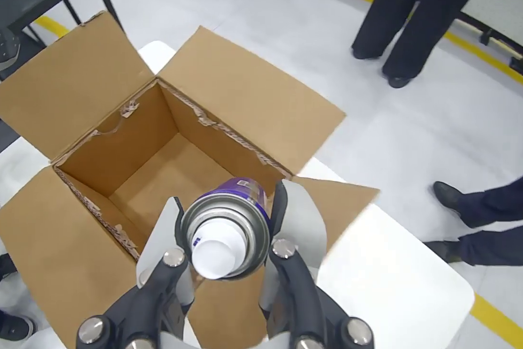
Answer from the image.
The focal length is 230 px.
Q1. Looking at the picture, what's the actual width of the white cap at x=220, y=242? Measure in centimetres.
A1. Probably around 2.1 centimetres.

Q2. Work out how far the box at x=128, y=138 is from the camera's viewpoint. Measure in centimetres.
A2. Around 42.3 centimetres.

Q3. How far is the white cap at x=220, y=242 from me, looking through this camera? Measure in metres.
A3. About 0.085 metres from the camera.

